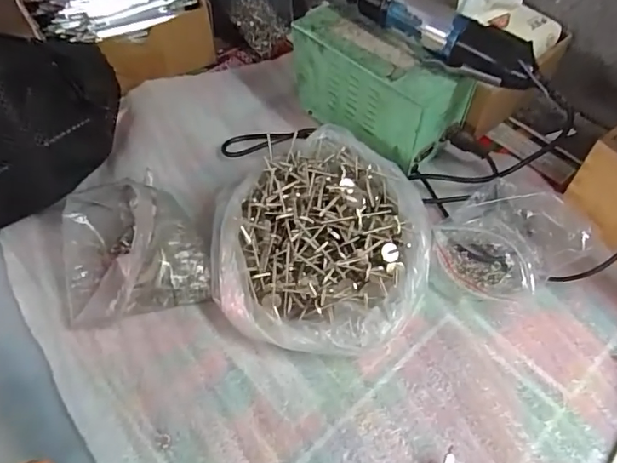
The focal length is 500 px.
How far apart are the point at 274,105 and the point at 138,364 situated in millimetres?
299

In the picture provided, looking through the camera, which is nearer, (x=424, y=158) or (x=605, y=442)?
(x=605, y=442)

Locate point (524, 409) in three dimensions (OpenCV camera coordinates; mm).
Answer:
(155, 128, 348)

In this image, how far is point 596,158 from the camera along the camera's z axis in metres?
0.376

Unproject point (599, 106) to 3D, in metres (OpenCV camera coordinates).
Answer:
(0.309, -0.133, 0.510)

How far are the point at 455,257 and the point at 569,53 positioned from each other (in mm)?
279

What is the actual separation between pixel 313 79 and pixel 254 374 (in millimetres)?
278

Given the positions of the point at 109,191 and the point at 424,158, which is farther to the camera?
the point at 424,158

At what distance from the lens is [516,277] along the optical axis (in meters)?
0.403

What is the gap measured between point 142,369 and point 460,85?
13.37 inches

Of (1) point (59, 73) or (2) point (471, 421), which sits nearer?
(2) point (471, 421)

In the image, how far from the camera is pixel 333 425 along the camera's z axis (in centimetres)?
34.5

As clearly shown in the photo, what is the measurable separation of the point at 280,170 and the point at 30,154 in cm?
19.5

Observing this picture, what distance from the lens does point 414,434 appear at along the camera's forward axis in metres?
0.342

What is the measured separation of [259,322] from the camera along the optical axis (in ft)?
1.196

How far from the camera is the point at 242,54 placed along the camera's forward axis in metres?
0.585

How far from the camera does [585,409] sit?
0.348 metres

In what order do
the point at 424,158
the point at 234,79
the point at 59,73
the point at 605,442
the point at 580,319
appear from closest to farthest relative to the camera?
1. the point at 605,442
2. the point at 580,319
3. the point at 59,73
4. the point at 424,158
5. the point at 234,79

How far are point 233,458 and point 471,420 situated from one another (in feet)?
0.540

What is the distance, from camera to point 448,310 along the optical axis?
39.4 centimetres

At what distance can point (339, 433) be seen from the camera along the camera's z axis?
1.119ft

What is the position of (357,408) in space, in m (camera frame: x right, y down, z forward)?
(0.035, 0.124, 0.349)

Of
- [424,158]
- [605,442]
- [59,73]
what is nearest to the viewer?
[605,442]
